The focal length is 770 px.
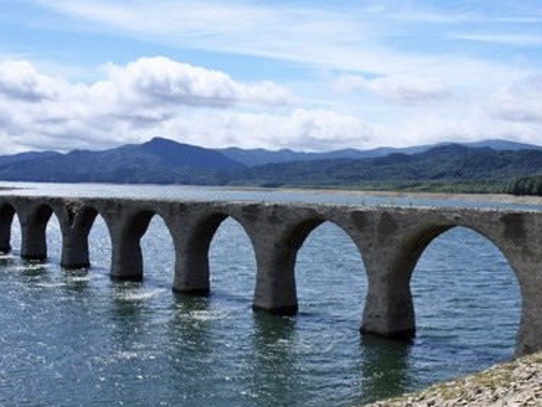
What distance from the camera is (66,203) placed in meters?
55.3

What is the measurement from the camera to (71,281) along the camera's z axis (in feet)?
158

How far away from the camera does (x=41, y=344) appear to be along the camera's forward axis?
30.2 meters

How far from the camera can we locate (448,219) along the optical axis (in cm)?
2832

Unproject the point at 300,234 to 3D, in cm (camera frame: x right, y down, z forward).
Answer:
(142, 148, 3666)

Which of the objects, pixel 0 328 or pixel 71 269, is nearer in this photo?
pixel 0 328

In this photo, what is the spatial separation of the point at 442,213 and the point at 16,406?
15.9 m

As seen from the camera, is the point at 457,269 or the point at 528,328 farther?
the point at 457,269

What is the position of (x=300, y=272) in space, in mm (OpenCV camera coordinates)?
(2039, 4765, 52779)

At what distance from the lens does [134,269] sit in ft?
161

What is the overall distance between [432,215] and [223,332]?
10.2 m

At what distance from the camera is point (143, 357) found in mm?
28110

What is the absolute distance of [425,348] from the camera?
29247 mm

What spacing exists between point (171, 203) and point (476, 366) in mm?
23003

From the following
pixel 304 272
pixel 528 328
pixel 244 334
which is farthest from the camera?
pixel 304 272

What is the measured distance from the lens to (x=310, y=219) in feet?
115

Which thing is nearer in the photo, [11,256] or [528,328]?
[528,328]

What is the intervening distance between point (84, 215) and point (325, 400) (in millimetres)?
35193

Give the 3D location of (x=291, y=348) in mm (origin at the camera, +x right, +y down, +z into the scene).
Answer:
(801, 5610, 29516)

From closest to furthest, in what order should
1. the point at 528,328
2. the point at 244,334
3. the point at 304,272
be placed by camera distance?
1. the point at 528,328
2. the point at 244,334
3. the point at 304,272

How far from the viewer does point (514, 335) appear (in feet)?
103

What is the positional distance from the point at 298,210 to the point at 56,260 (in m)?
30.2

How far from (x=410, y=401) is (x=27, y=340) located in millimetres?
19057
